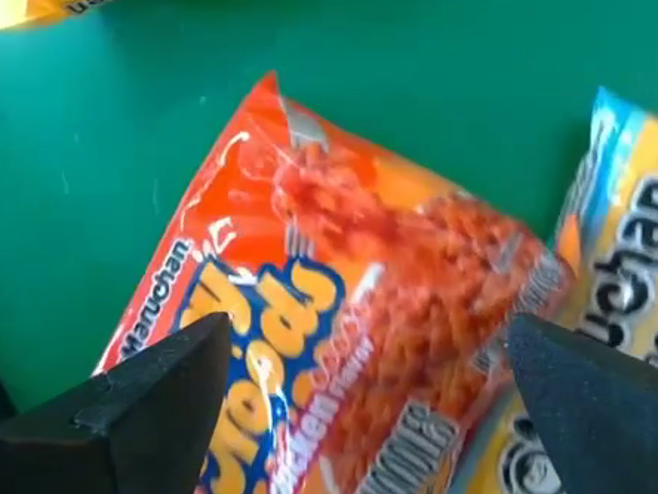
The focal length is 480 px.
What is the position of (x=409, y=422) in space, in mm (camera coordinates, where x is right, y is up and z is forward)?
(21, -45, 123)

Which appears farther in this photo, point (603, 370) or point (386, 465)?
point (386, 465)

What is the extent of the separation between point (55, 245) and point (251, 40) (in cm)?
11.1

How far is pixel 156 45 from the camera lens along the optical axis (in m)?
0.185

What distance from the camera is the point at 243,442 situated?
0.431 feet

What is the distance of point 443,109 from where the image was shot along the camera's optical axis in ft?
0.548

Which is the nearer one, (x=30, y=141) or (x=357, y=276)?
(x=357, y=276)

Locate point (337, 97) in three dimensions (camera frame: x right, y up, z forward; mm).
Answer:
(3, 54, 173)

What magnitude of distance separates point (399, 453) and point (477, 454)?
0.028 meters

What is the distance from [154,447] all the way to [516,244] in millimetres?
96

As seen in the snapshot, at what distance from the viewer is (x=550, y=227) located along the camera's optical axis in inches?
6.29

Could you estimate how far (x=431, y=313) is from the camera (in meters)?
0.122

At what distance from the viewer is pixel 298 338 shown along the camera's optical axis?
0.422 feet

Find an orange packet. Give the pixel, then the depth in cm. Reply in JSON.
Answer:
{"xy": [338, 319], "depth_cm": 12.6}

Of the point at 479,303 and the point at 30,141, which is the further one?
the point at 30,141

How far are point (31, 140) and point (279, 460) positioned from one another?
161 mm

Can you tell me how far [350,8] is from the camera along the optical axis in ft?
0.568

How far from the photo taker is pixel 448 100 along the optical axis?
6.57 inches
